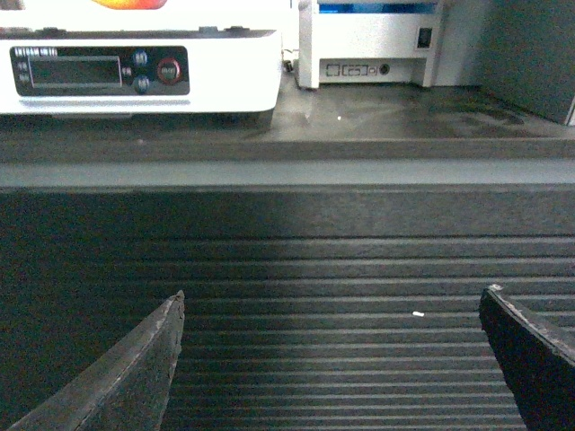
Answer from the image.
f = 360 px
> need distance the surface at 292,415 to the large white square-platform scale at pixel 136,75
Round it. Write numbers in words.
thirty-nine centimetres
> need distance the surface at 86,379 to the surface at 256,162
Round it. Write numbers in words.
twenty-four centimetres
> need distance the surface at 192,83 to the surface at 541,173
Round it. Write numbers in words.
twenty-nine centimetres
> need distance the surface at 219,91 to the surface at 150,394
Round it. Write numbers in words.
twenty-five centimetres
> Where along the depth axis is the large white square-platform scale at pixel 136,75, counting from the camera? Round it. Write numbers in words.
twenty-eight centimetres
